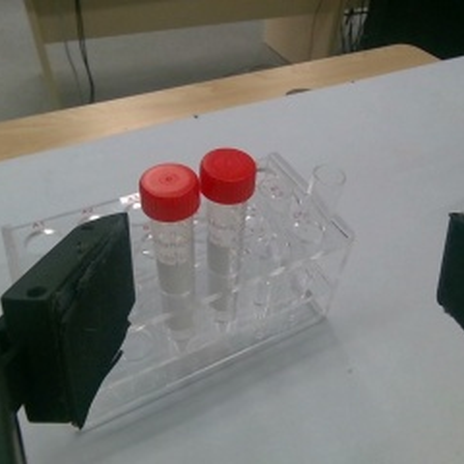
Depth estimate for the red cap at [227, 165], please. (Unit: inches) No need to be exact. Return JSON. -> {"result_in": 6}
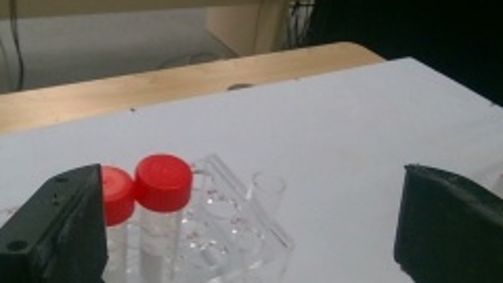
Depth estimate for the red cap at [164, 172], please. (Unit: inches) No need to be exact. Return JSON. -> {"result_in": 6}
